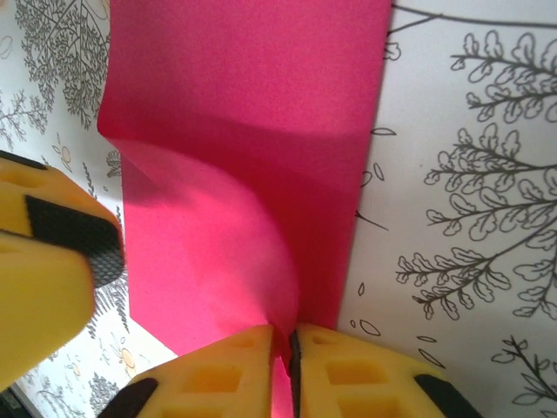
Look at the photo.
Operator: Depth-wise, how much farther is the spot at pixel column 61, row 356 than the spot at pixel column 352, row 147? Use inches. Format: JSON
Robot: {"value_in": 6}
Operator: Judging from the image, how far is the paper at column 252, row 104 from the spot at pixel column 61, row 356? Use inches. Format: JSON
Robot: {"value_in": 9}
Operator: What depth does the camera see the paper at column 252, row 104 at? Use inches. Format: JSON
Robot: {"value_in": 3}
